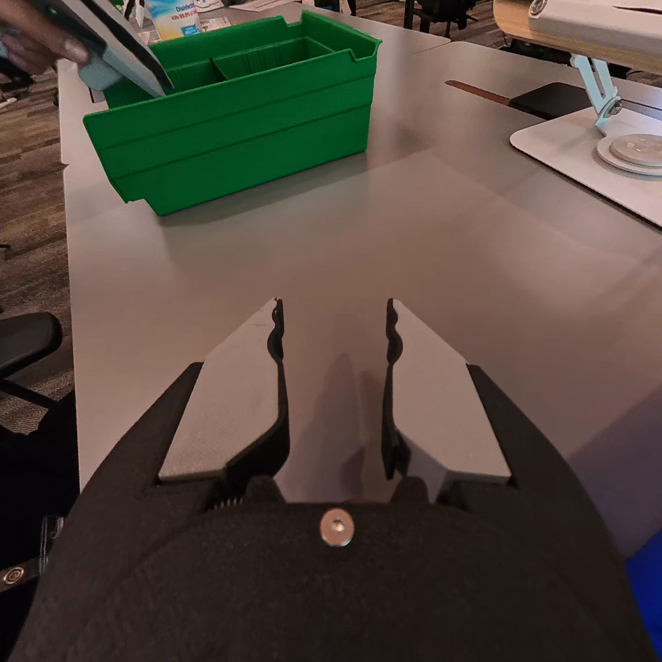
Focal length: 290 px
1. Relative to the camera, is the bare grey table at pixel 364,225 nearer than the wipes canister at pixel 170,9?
Yes.
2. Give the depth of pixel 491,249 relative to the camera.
Pixel 491,249 sits about 25.0 cm away.
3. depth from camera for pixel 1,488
Its depth is about 24.5 cm.
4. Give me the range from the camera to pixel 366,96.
It's roughly 31.1 cm from the lens.
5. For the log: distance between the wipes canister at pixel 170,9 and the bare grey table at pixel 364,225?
Roughly 60.3 cm in a straight line.
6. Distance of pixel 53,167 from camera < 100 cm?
No.
